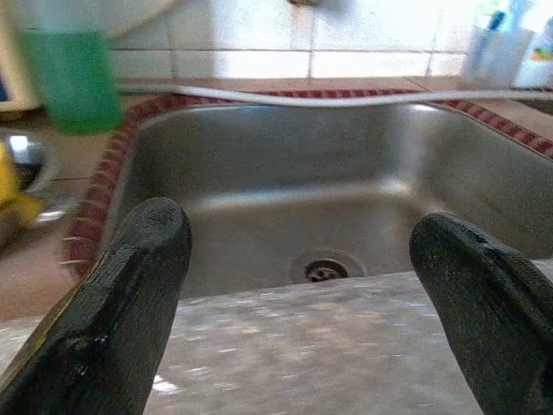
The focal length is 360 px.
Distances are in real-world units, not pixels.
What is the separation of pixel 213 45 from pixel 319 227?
27.9 cm

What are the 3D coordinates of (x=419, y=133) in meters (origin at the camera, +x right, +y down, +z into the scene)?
(0.193, -0.100, 0.482)

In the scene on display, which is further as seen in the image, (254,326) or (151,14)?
(151,14)

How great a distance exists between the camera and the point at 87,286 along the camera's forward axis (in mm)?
65

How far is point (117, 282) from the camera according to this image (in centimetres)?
6.6

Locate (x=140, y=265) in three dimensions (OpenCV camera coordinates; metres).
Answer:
(-0.026, 0.011, 0.070)

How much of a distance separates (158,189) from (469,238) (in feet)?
1.21

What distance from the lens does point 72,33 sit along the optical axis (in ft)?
0.92

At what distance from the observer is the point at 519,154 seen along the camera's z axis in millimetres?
371

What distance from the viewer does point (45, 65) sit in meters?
0.29

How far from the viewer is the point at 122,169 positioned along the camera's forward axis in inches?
11.61

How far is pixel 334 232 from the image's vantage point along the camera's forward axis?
0.48 meters

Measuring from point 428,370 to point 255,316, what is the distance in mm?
64

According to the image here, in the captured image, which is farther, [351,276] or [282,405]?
[351,276]

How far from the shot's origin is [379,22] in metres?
0.50

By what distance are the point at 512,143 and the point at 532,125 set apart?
0.04m

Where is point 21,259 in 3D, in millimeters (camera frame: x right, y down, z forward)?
(-132, 27, 187)

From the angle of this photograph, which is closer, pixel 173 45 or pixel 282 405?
pixel 282 405

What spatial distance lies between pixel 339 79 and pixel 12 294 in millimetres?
472

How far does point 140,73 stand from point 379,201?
1.227 ft

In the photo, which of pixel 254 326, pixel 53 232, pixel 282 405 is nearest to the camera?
pixel 282 405

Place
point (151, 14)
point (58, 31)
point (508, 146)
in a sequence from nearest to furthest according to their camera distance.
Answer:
point (58, 31), point (508, 146), point (151, 14)

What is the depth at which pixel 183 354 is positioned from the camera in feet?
0.41
